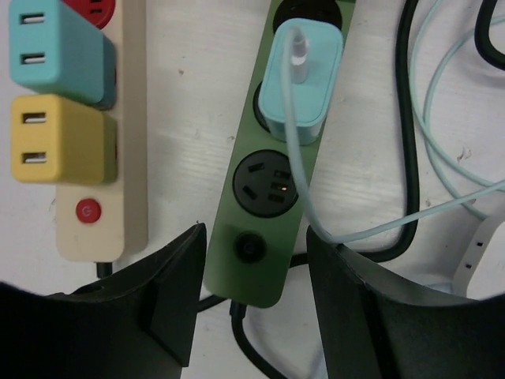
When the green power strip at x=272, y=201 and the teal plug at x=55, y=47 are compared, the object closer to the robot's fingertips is the green power strip.
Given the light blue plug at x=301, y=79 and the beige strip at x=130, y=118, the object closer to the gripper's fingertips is the light blue plug.
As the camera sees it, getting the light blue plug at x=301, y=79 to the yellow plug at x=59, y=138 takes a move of 10.5 cm left, 2.0 cm down and 1.7 cm forward.
